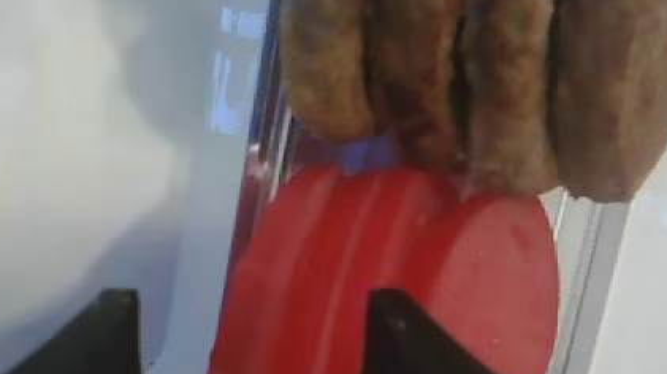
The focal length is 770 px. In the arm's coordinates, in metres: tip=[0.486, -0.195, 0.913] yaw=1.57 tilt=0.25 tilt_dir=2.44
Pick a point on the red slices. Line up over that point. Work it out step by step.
Red slices: pixel (339, 268)
Going straight down, the gripper lands at: (238, 308)
Gap right in the picture ≈ 0.022 m
Gap up in the picture ≈ 0.003 m
Picture right, in the arm's axes = (cos(yaw), sin(yaw)) = (cos(1.57), sin(1.57)) = (0.001, 1.000)
Picture up, in the arm's axes = (-sin(yaw), cos(yaw)) = (-1.000, 0.001)
Move = gap right × picture right + gap up × picture up = 0.022 × (0.001, 1.000) + 0.003 × (-1.000, 0.001) = (-0.003, 0.022) m
New position = tip + move = (0.486, -0.195) + (-0.003, 0.022) = (0.483, -0.173) m
Length of the move = √((-0.003)² + 0.022²) = 0.022 m
Lined up to begin with (within 0.02 m)? 0.022 ≥ 0.02, so no
